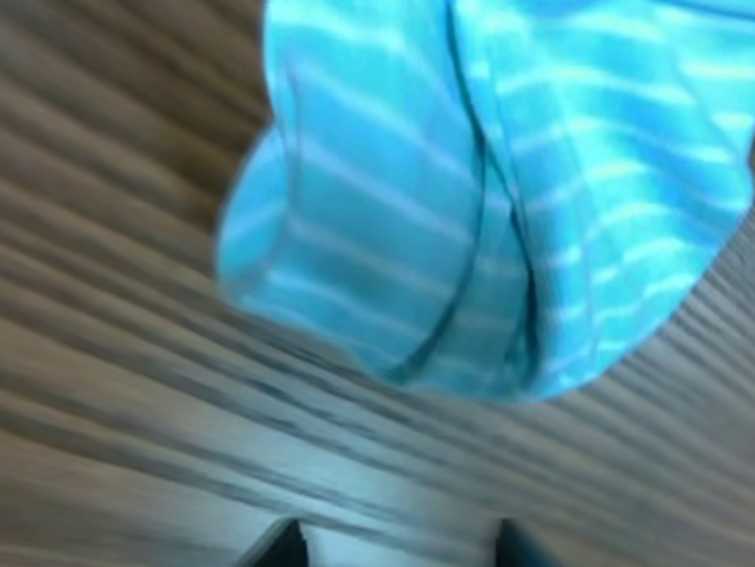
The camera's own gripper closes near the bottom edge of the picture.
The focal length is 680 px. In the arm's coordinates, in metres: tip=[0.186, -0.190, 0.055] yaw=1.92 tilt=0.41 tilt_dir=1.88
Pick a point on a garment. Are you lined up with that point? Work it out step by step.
Garment: at (494, 190)
Going straight down, the gripper lands at: (277, 329)
Error right in the picture ≈ 0.031 m
Error up in the picture ≈ 0.040 m
Picture right, in the arm's axes = (cos(yaw), sin(yaw)) = (cos(1.92), sin(1.92)) = (-0.342, 0.940)
Picture up, in the arm's axes = (-sin(yaw), cos(yaw)) = (-0.940, -0.342)
Move = error right × picture right + error up × picture up = 0.031 × (-0.342, 0.940) + 0.040 × (-0.940, -0.342) = (-0.048, 0.015) m
Goal = tip + move = (0.186, -0.190) + (-0.048, 0.015) = (0.138, -0.175) m
Length of the move = √((-0.048)² + 0.015²) = 0.050 m
Lined up (within 0.02 m)? 0.050 ≥ 0.02, so no
